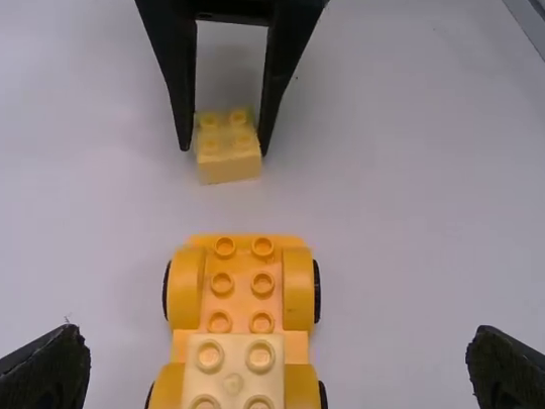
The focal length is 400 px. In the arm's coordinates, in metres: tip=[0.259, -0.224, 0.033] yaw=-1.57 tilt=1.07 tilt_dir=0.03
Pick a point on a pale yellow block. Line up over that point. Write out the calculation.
Pale yellow block: at (231, 395)
Where the gripper would land: (279, 378)
Gap right in the picture ≈ -0.015 m
Gap up in the picture ≈ -0.005 m
Picture right, in the arm's axes = (cos(yaw), sin(yaw)) = (cos(-1.57), sin(-1.57)) = (0.001, -1.000)
Picture up, in the arm's axes = (-sin(yaw), cos(yaw)) = (1.000, 0.001)
Move = gap right · picture right + gap up · picture up = -0.015 · (0.001, -1.000) + (-0.005) · (1.000, 0.001) = (-0.005, 0.015) m
Goal = tip + move = (0.259, -0.224) + (-0.005, 0.015) = (0.254, -0.209) m
Distance to move = √((-0.005)² + 0.015²) = 0.016 m
Lined up before moving (within 0.02 m)? 0.016 < 0.02, so yes
